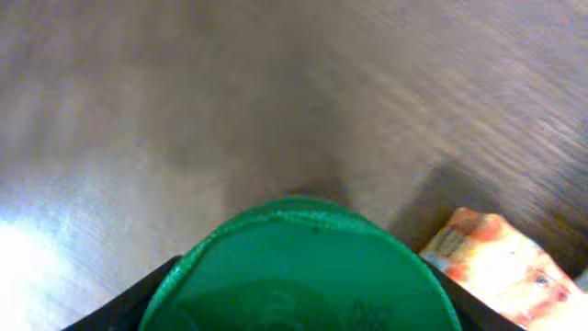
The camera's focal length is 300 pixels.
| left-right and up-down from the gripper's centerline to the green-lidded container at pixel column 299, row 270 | Right by 0.2cm; up by 2.6cm. |
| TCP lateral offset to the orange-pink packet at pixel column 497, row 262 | Right by 7.9cm. |
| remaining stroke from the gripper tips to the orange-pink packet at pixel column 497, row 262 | 1.6cm. |
